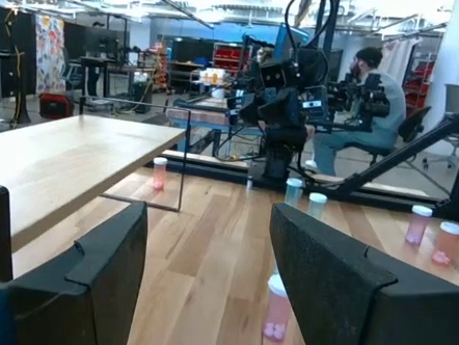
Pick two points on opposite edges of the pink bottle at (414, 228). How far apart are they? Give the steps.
Actual size ≈ 6.5 cm
Opposite edges: (409, 243), (423, 207)
Apparent size = √((423 − 409)² + (243 − 207)²) = 39 px
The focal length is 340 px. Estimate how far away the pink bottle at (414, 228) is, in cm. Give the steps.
Distance = focal length × actual size / apparent size = 340 × 6.5 / 39 = 56.7 cm
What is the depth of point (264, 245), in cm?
50.3
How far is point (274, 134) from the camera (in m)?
0.71
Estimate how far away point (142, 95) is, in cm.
472.4
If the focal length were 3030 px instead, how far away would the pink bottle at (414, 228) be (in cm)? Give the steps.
Distance = focal length × actual size / apparent size = 3030 × 6.5 / 39 = 505.0 cm
